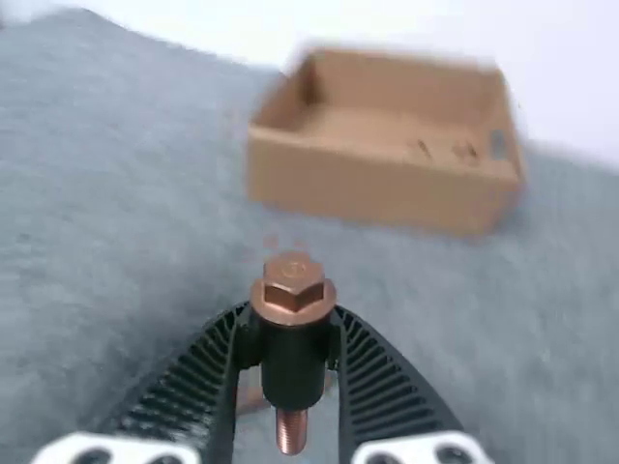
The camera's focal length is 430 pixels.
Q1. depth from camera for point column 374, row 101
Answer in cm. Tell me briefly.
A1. In this image, the depth of point column 374, row 101 is roughly 45.9 centimetres.

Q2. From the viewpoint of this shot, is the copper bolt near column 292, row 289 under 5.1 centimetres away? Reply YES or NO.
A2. NO

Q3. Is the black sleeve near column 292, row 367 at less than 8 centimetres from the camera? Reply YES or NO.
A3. NO

